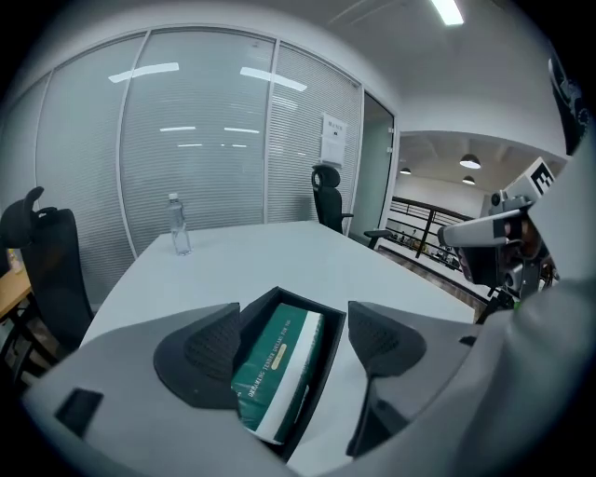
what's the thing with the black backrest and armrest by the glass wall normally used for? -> Sitting on.
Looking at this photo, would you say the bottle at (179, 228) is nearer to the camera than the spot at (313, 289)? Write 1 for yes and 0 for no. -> 0
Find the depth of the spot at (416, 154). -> 188 centimeters
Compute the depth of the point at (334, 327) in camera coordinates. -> 19 centimeters
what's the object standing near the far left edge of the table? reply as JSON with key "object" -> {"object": "clear plastic bottle"}
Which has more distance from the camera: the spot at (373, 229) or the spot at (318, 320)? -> the spot at (373, 229)
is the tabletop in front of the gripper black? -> No, it's white.
